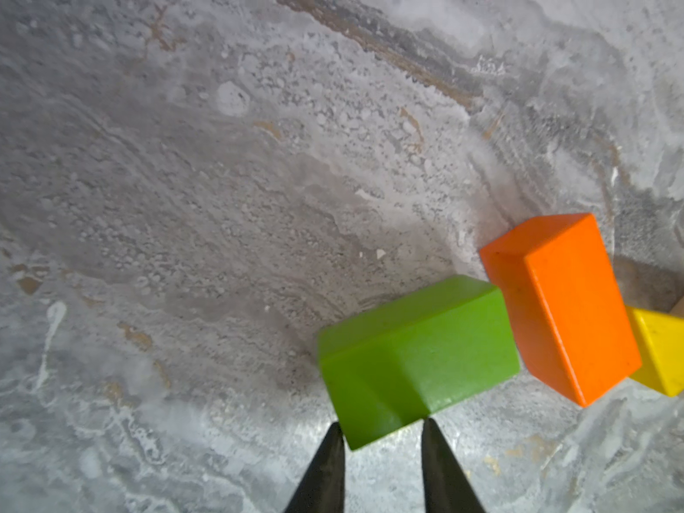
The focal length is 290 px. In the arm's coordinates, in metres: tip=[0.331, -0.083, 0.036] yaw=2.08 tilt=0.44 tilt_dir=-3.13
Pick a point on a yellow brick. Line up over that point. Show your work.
Yellow brick: pixel (681, 345)
Going straight down, the gripper lands at: (383, 431)
Offset right in the image ≈ 0.112 m
Offset up in the image ≈ 0.021 m
Image right, in the arm's axes = (cos(yaw), sin(yaw)) = (cos(2.08), sin(2.08)) = (-0.487, 0.873)
Image up, in the arm's axes = (-sin(yaw), cos(yaw)) = (-0.873, -0.487)
Move = offset right × image right + offset up × image up = 0.112 × (-0.487, 0.873) + 0.021 × (-0.873, -0.487) = (-0.073, 0.088) m
Target = tip + move = (0.331, -0.083) + (-0.073, 0.088) = (0.258, 0.005) m
Distance to move = √((-0.073)² + 0.088²) = 0.114 m
Lined up before the move (within 0.02 m)? 0.114 ≥ 0.02, so no
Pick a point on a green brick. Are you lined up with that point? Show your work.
Green brick: pixel (414, 354)
Going straight down, the gripper lands at: (383, 431)
Offset right in the image ≈ 0.008 m
Offset up in the image ≈ 0.025 m
Image right, in the arm's axes = (cos(yaw), sin(yaw)) = (cos(2.08), sin(2.08)) = (-0.487, 0.873)
Image up, in the arm's axes = (-sin(yaw), cos(yaw)) = (-0.873, -0.487)
Move = offset right × image right + offset up × image up = 0.008 × (-0.487, 0.873) + 0.025 × (-0.873, -0.487) = (-0.026, -0.005) m
Target = tip + move = (0.331, -0.083) + (-0.026, -0.005) = (0.305, -0.088) m
Distance to move = √((-0.026)² + (-0.005)²) = 0.026 m
Lined up (within 0.02 m)? 0.026 ≥ 0.02, so no
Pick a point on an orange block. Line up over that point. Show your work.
Orange block: pixel (548, 263)
Going straight down, the gripper lands at: (383, 431)
Offset right in the image ≈ 0.052 m
Offset up in the image ≈ 0.051 m
Image right, in the arm's axes = (cos(yaw), sin(yaw)) = (cos(2.08), sin(2.08)) = (-0.487, 0.873)
Image up, in the arm's axes = (-sin(yaw), cos(yaw)) = (-0.873, -0.487)
Move = offset right × image right + offset up × image up = 0.052 × (-0.487, 0.873) + 0.051 × (-0.873, -0.487) = (-0.070, 0.021) m
Target = tip + move = (0.331, -0.083) + (-0.070, 0.021) = (0.261, -0.062) m
Distance to move = √((-0.070)² + 0.021²) = 0.073 m
Lined up before the move (within 0.02 m)? 0.073 ≥ 0.02, so no
